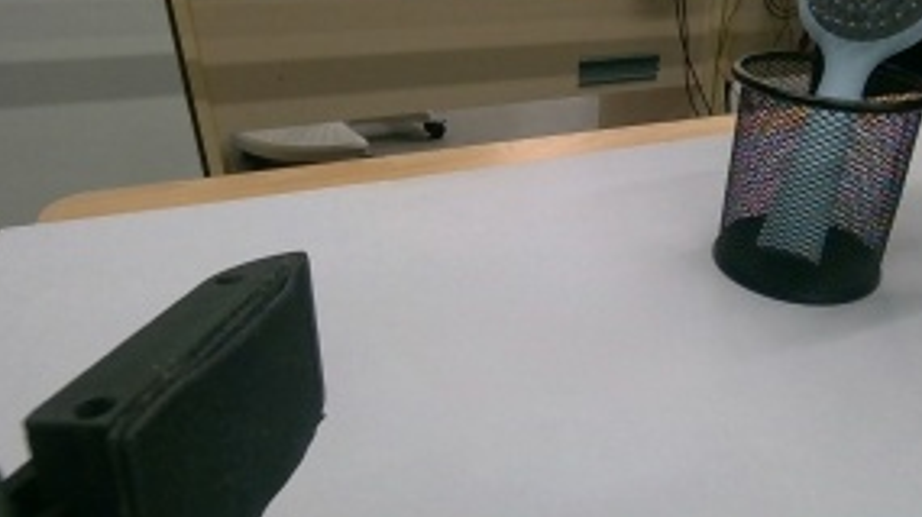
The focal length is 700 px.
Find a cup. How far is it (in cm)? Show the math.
Pixel: (820, 147)
Endpoints: (728, 167), (900, 192)
Size in pixels = √((900 - 728)² + (192 - 167)²) = 174 px
Real size ≈ 7.5 cm
Depth = focal length · real size / size in pixels = 700 · 7.5 / 174 = 30.2 cm
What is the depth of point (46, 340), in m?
0.28
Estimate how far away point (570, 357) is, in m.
0.28
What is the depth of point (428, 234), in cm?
37.0
